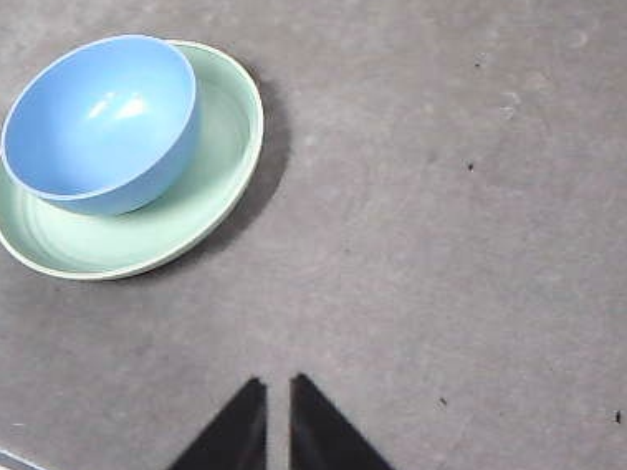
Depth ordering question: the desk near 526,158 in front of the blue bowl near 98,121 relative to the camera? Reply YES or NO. YES
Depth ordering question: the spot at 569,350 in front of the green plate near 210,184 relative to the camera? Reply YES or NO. YES
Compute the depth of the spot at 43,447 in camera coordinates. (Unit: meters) Somewhere near 0.425 meters.
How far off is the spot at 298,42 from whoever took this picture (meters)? Roughly 0.550 meters from the viewpoint.
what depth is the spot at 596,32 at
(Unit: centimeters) Close to 49.3 centimeters.
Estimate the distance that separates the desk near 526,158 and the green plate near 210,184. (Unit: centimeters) It comes to 20.0 centimeters.
